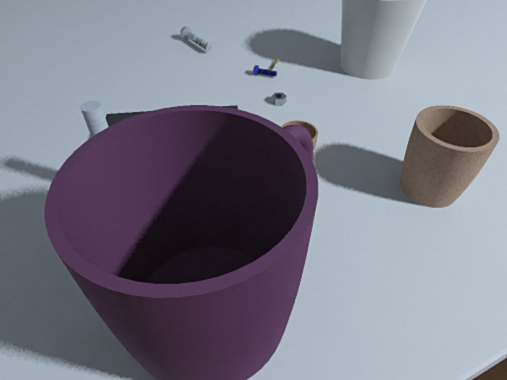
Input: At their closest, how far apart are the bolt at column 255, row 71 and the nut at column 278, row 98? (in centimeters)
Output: 3.7cm
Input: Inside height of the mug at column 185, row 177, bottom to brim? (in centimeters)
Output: 9.9cm
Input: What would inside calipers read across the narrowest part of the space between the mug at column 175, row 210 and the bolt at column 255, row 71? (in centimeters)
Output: 19.6cm
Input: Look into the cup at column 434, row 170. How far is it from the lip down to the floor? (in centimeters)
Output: 5.3cm
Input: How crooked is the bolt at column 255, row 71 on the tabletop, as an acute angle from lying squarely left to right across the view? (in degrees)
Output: 19°
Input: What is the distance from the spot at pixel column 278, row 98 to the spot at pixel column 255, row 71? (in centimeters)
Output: 5.8cm
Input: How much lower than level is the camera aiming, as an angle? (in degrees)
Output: 45°
